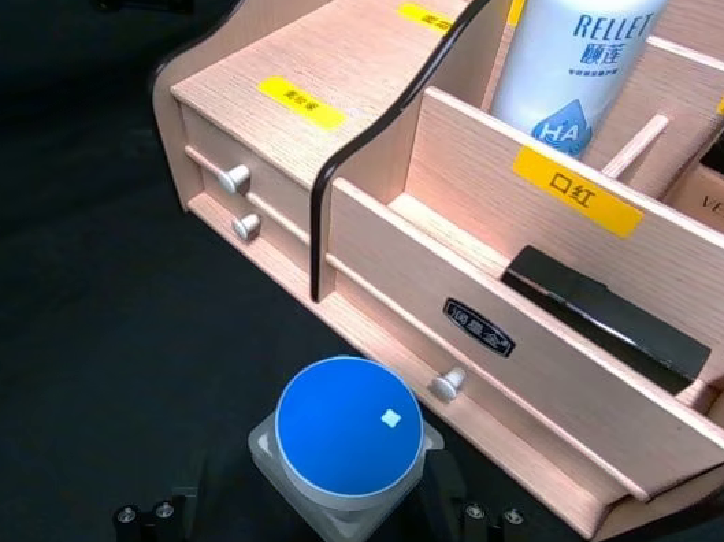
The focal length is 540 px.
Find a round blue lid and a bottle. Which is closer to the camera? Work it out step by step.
Round blue lid: at (346, 416), depth ≈ 19.8 cm
Bottle: at (590, 17), depth ≈ 17.4 cm
Compare the depths: 17.4 < 19.8
Closer: bottle
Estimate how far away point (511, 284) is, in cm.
22.6
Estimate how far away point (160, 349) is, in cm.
27.9
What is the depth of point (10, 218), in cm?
33.7
